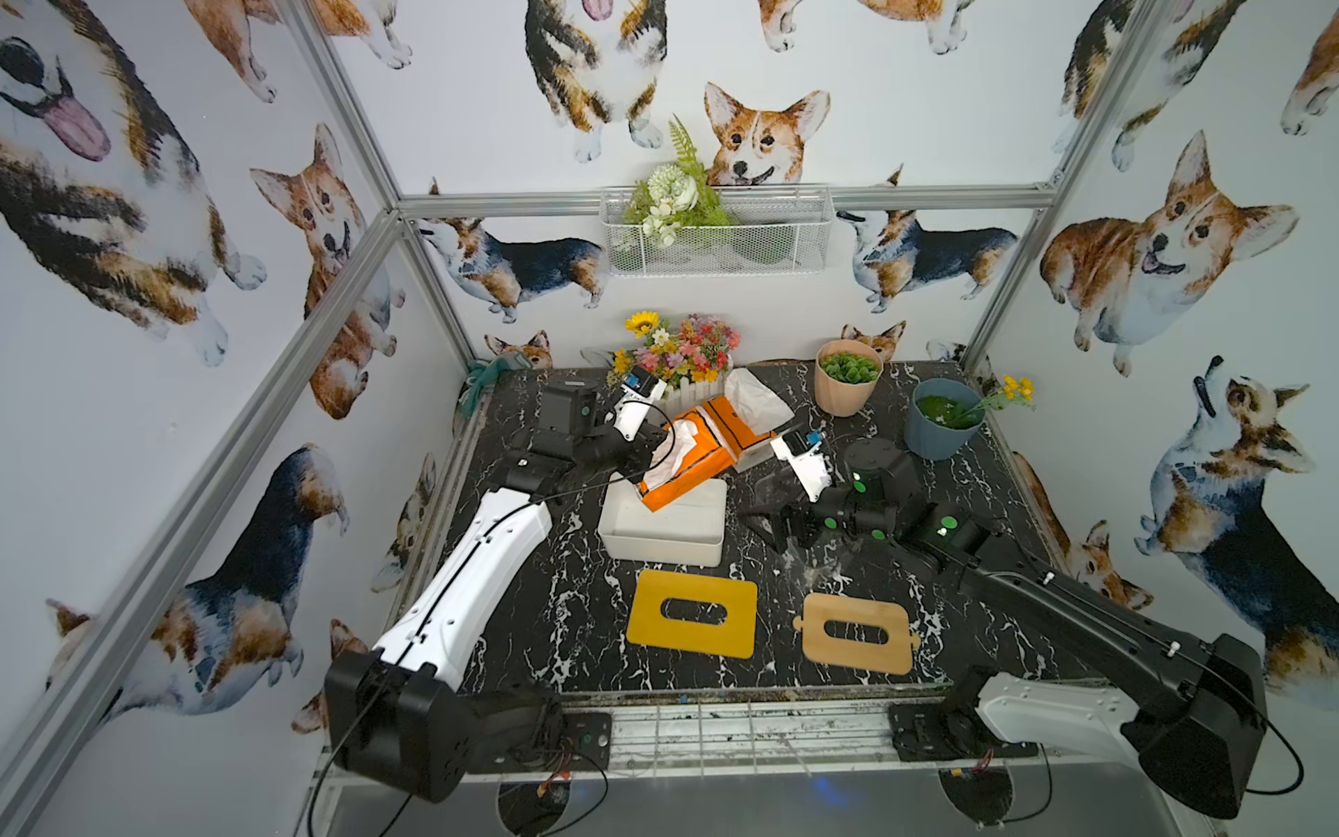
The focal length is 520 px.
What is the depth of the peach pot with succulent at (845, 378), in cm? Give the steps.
Opposite edges: (812, 378), (878, 378)
Real size ≈ 12.9 cm
Size in pixels = 878 - 812 = 66 px
Distance from the camera = focal length · real size / size in pixels = 520 · 12.9 / 66 = 101.6 cm
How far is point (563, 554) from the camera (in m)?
0.945
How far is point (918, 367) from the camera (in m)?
1.251
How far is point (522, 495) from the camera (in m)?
0.526
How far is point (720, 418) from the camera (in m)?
1.048
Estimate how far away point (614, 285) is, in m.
1.120
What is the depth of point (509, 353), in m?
1.228
